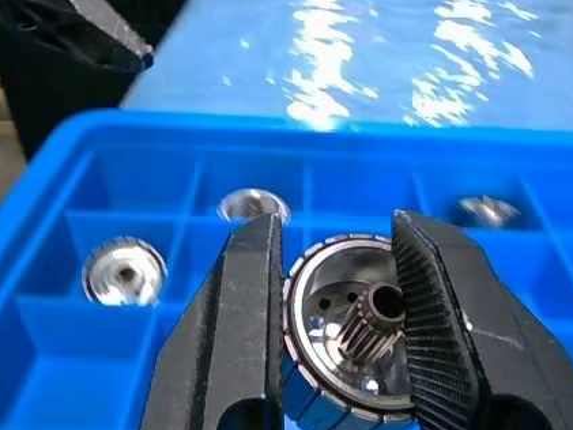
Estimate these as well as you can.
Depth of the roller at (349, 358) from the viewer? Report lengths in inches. approx. 3.7 in
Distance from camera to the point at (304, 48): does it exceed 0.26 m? yes
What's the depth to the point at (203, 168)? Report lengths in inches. approx. 10.7 in
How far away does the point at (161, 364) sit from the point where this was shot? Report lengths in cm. approx. 6.7 cm
